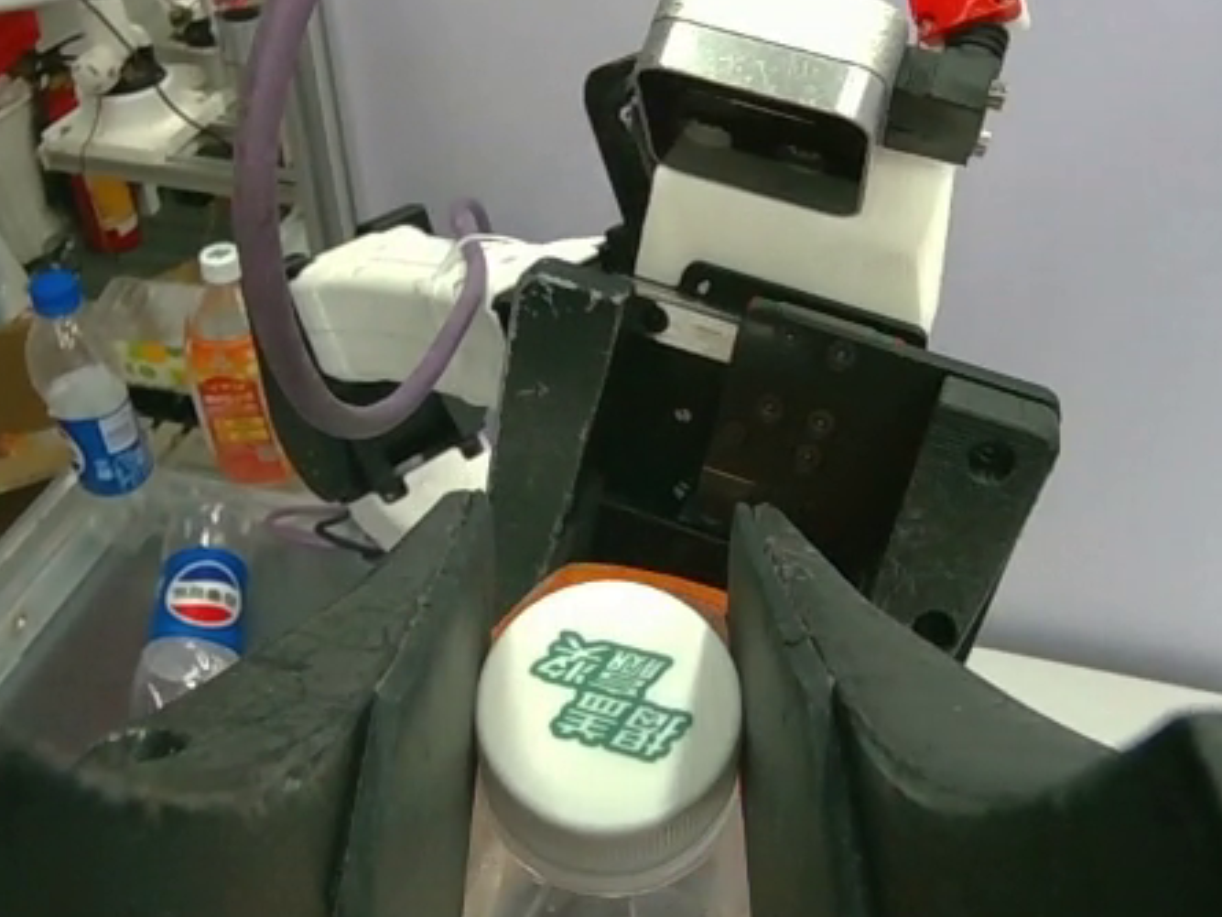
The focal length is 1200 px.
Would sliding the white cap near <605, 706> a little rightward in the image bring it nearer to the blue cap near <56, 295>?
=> no
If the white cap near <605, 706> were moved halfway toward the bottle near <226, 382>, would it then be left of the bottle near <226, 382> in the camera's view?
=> no
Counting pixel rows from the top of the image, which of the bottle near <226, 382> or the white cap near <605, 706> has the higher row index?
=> the white cap
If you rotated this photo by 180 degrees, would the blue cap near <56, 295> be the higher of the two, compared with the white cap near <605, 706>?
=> no
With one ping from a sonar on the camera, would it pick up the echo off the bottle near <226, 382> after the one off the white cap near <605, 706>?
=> yes
